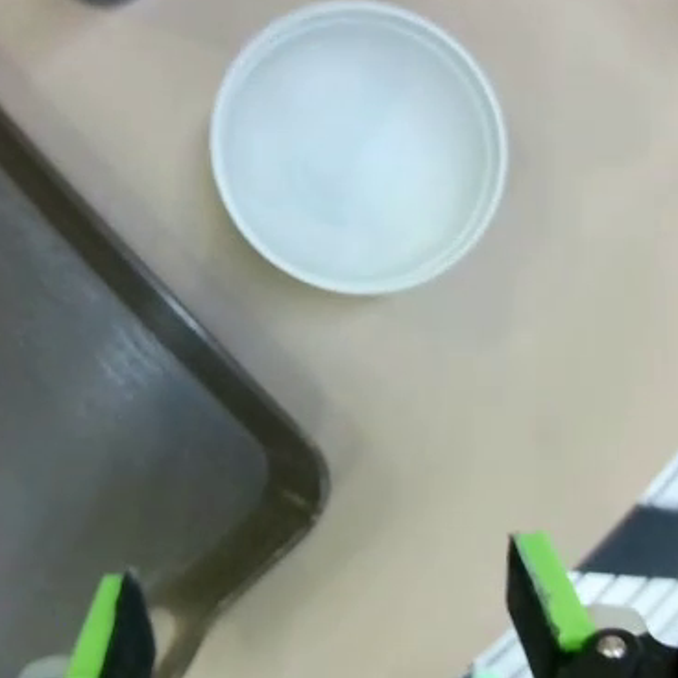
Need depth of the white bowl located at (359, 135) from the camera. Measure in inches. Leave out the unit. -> 10.5
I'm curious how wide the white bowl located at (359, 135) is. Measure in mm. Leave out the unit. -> 116
